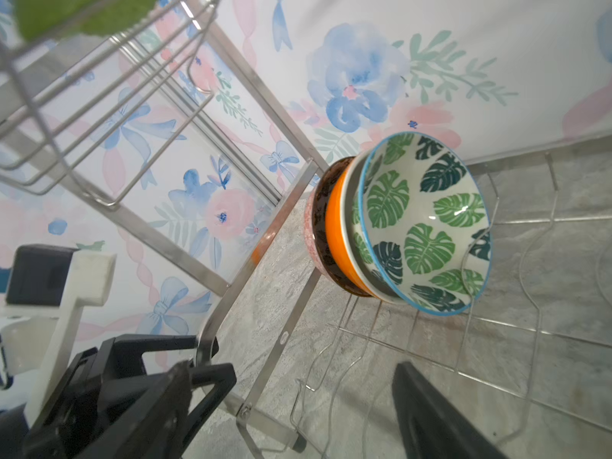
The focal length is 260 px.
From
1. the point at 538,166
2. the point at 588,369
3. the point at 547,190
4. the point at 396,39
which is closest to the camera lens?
the point at 588,369

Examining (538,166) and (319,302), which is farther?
(319,302)

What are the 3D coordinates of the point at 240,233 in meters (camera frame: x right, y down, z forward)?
(-0.188, 0.010, 0.710)

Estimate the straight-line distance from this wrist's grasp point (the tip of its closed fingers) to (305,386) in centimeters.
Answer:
22.5

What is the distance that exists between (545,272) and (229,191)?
63.5 centimetres

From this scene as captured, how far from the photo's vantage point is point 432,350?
0.230 meters

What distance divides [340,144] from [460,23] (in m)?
0.233

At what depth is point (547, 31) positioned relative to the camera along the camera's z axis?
0.239 meters

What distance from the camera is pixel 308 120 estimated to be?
1.534ft

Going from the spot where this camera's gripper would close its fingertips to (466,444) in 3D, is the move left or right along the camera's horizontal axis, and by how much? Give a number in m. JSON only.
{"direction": "right", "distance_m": 0.047}

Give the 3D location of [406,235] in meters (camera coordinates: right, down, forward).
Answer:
(0.087, 0.005, 0.232)

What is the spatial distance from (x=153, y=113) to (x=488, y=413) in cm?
72.4

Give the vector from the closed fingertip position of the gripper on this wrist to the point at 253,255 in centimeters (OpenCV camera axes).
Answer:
(-4.1, -2.9, 13.1)

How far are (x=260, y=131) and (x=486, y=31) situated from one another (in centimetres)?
41.9

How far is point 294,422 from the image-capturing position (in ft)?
0.893

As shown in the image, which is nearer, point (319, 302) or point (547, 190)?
point (547, 190)

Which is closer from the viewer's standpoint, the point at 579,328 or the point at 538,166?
the point at 579,328

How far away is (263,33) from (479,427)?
1.519ft

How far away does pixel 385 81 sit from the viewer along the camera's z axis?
34.4 centimetres

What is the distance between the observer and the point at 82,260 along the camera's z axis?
0.152 m

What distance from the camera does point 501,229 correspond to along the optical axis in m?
0.256

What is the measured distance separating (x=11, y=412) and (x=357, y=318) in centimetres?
28.1

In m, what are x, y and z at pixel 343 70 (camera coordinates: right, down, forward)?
(0.051, -0.208, 0.363)

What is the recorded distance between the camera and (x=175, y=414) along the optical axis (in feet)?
0.261

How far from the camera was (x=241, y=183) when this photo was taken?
711mm

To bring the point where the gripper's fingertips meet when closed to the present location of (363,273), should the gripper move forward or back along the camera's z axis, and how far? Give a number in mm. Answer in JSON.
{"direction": "forward", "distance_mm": 84}

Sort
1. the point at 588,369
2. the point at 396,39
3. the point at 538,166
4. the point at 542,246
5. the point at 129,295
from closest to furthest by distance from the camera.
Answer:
the point at 588,369
the point at 542,246
the point at 538,166
the point at 396,39
the point at 129,295
